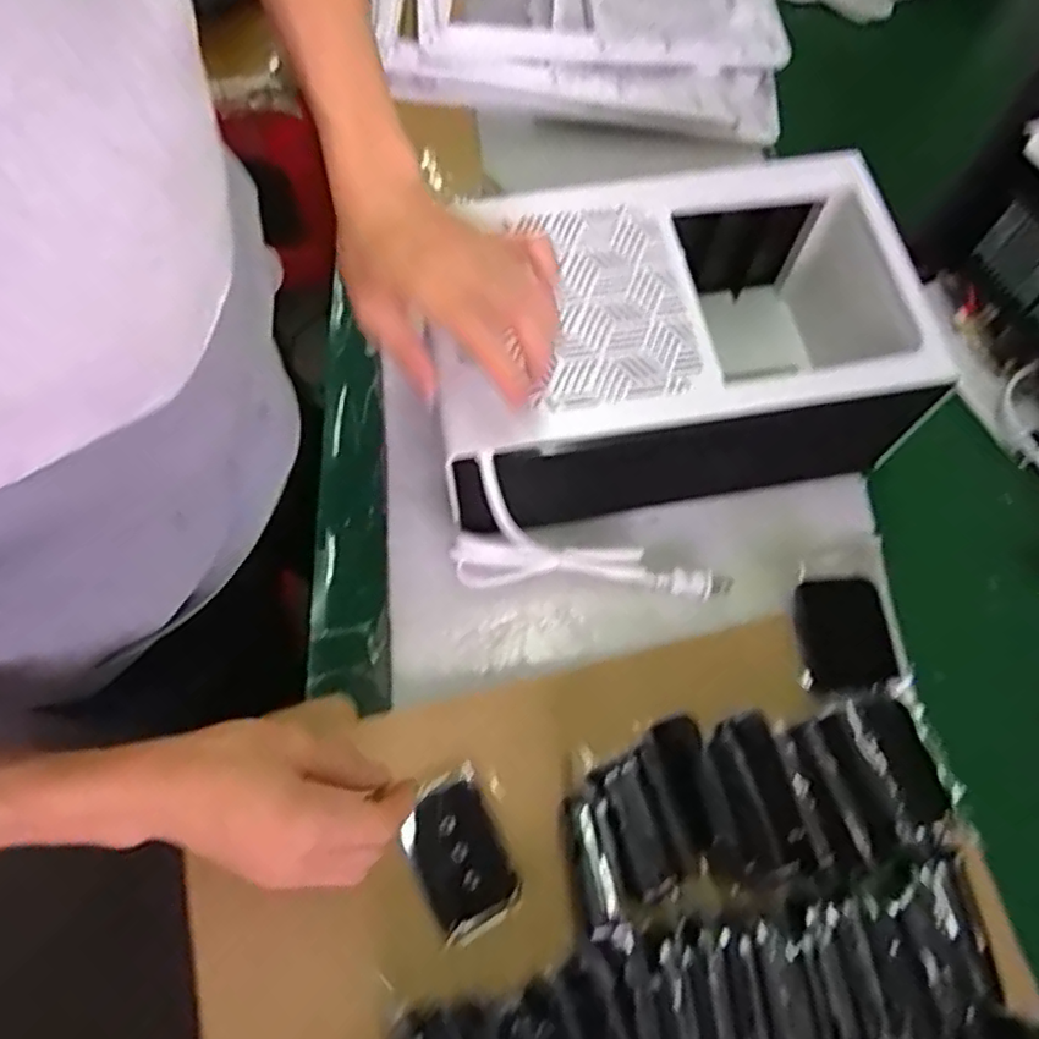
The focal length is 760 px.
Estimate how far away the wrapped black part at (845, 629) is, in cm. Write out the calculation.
Opposite edges: (833, 577), (854, 694)
Actual span ≈ 8.6 cm
Span in the image = sqrt((854 - 833)^2 + (694 - 577)^2) = 119 px
Distance from the camera = focal length * actual span / span in the image = 760 * 8.6 / 119 = 54.9 cm
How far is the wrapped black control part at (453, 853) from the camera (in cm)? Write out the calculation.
Opposite edges: (426, 782), (489, 928)
Actual span ≈ 10.3 cm
Span in the image = sqrt((489 - 426)^2 + (928 - 782)^2) = 159 px
Distance from the camera = focal length * actual span / span in the image = 760 * 10.3 / 159 = 49.2 cm
